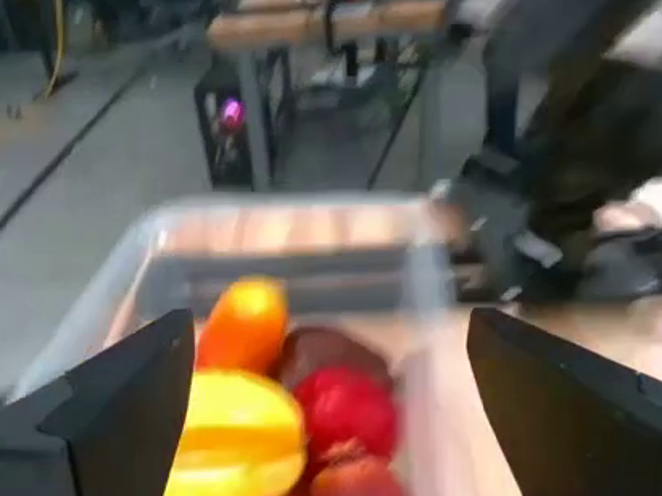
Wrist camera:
how far is the red ball at pixel x=348, y=408 in front of gripper along the direction its pointing Around 11.5 cm.
gripper has to go left to reach the red ball at pixel x=348, y=408? (Y/N) N.
In the gripper's frame of reference, is the red ball at pixel x=348, y=408 up or down from the jaws' axis, and how much? 10.8 cm down.
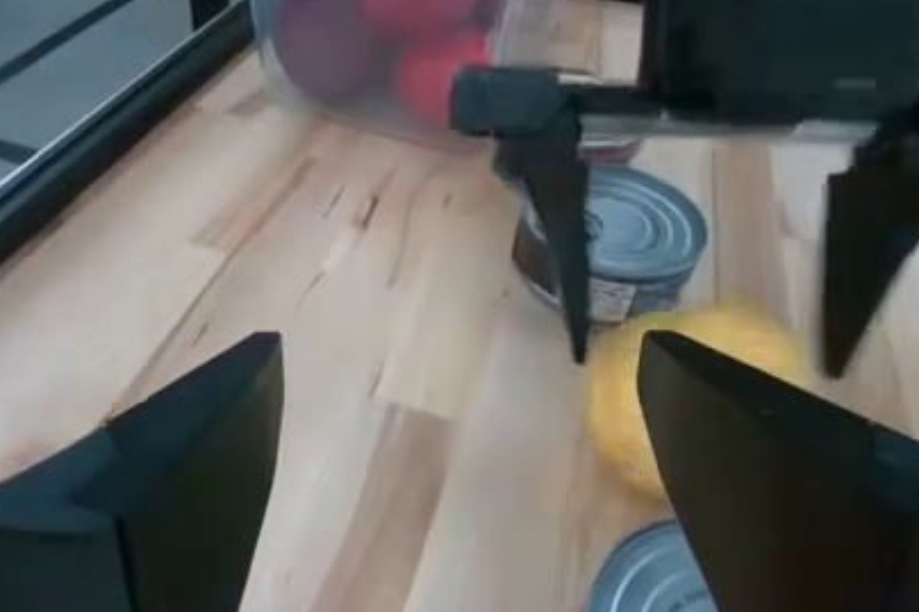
how far is the yellow fruit at pixel x=733, y=331 in front of gripper along the direction its pointing Around 12.9 cm.
gripper has to go left to reach the silver can at pixel x=653, y=604? (Y/N) N.
In the gripper's frame of reference, is the silver can at pixel x=653, y=604 up or down from the jaws' axis, and how much? 11.3 cm down.
